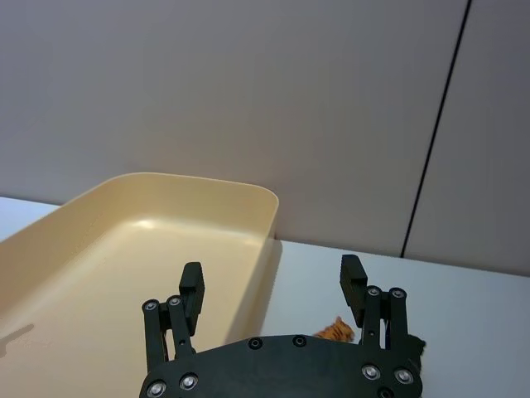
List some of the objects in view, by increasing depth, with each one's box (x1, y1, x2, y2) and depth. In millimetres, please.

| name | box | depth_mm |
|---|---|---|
| orange tiger toy | [314, 317, 354, 342] | 329 |
| beige plastic bin | [0, 173, 278, 398] | 390 |

